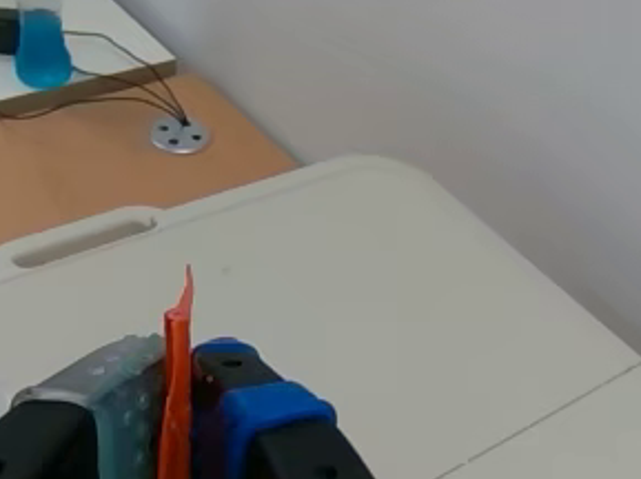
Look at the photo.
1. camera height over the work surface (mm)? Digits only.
397
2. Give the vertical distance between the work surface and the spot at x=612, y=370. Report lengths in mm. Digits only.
0
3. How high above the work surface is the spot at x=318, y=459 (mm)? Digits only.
320
